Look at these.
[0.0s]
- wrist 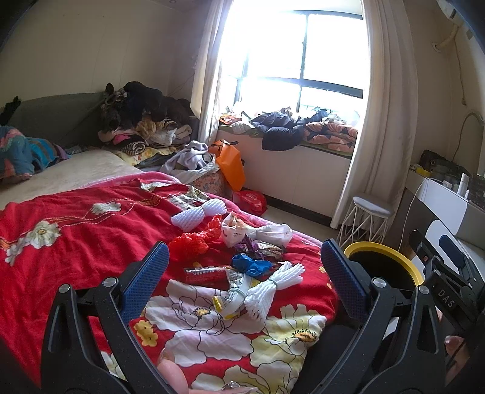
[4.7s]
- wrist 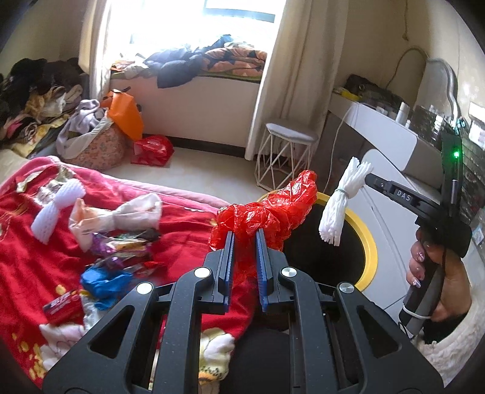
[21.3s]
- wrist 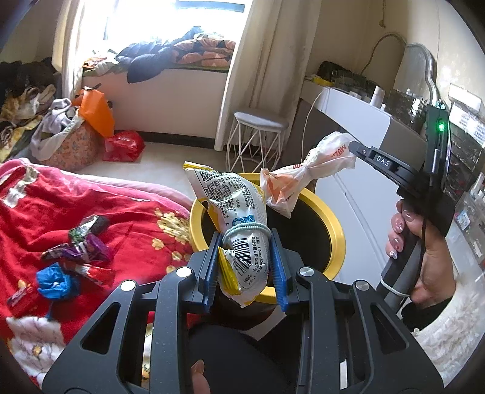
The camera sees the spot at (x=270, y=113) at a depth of 3.9 ft.
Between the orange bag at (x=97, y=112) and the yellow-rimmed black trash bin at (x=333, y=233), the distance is 5.0 ft.
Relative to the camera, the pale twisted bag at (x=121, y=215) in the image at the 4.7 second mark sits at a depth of 0.8 ft.
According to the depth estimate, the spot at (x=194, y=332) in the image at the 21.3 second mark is 0.6 ft from the camera.
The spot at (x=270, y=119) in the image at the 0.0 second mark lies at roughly 5.5 ft from the camera.
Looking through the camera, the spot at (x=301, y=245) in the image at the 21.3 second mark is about 1.3 ft away.
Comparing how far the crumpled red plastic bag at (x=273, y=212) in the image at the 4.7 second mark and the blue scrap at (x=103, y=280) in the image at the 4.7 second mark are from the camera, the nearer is the crumpled red plastic bag.
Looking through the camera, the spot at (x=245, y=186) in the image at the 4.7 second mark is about 4.2 ft away.
